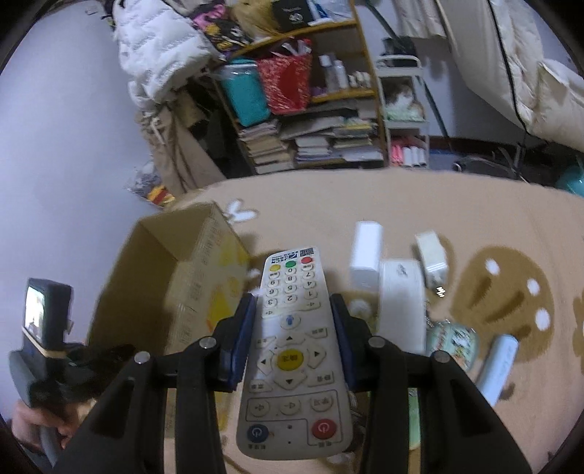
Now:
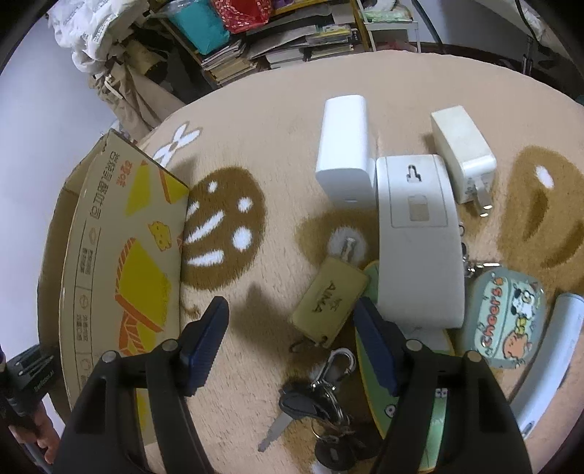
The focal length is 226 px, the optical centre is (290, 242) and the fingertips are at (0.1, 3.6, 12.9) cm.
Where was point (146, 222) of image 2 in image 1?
[227, 276]
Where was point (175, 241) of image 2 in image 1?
[240, 292]
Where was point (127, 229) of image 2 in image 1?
[218, 277]
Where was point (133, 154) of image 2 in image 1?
[224, 225]
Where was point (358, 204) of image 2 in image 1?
[369, 287]
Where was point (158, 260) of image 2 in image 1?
[230, 302]
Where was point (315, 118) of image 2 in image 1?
[345, 228]
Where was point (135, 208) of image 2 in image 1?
[223, 263]
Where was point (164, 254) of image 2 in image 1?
[233, 300]
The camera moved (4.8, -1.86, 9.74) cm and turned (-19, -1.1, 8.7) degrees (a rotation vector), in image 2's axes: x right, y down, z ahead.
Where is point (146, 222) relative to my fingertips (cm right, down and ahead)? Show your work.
Same point in image 1: (227, 276)
Lens distortion: too large to triangulate
Estimated depth ≈ 15.3 cm
Right of the camera ≈ -11.5 cm
Down from the camera ≈ -1.6 cm
Offset = (right, down, depth) - fingertips = (-11.5, -1.6, 15.3) - (0.1, 3.6, 12.9) = (-11.6, -5.2, 2.4) cm
Between the fingers? no
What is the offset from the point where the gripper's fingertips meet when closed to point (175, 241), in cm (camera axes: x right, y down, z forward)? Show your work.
Same point in image 1: (240, 292)
Lens distortion: too large to triangulate
Estimated depth ≈ 18.4 cm
Right of the camera ≈ -10.3 cm
Down from the camera ≈ -0.1 cm
Offset = (right, down, depth) - fingertips = (-10.3, -0.1, 18.4) - (0.1, 3.6, 12.9) = (-10.4, -3.7, 5.5) cm
Between the fingers? no
